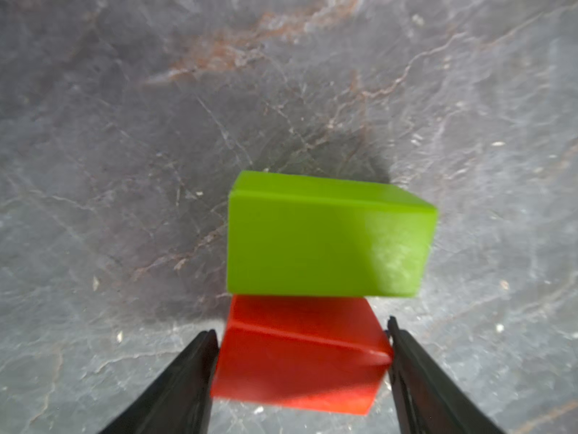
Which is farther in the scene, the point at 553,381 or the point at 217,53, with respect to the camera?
the point at 553,381

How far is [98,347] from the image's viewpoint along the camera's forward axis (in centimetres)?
10.7

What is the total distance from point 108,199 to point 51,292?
44 mm

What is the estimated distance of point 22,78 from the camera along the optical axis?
0.08 meters

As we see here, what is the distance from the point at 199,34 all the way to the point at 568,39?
0.437 ft

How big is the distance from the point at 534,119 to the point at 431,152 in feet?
0.14

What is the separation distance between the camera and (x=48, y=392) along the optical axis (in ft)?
0.37

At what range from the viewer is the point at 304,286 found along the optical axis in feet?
0.24

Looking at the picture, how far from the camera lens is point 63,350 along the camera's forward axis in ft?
0.35

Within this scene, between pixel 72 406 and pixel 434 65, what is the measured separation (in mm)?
202

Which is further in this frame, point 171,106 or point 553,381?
point 553,381

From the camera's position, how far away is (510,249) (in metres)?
0.11

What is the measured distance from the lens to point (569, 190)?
0.10 meters

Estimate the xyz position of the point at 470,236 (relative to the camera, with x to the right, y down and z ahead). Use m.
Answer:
(0.082, 0.008, 0.106)

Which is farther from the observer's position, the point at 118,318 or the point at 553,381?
the point at 553,381

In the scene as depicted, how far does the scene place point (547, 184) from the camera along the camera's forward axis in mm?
102

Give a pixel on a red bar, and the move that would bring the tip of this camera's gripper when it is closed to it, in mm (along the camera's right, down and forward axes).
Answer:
(297,361), offset (-1, -5, -18)

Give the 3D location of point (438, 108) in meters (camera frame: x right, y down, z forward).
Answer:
(0.057, -0.038, 0.088)
